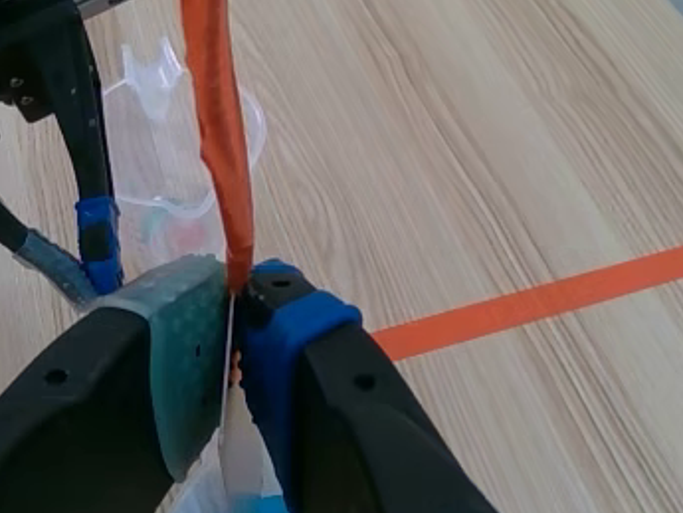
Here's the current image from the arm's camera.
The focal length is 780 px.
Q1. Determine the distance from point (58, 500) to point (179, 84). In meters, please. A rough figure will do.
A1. 0.45 metres

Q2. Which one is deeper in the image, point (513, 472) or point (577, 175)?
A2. point (577, 175)

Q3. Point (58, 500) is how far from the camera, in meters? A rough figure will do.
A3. 0.08 metres

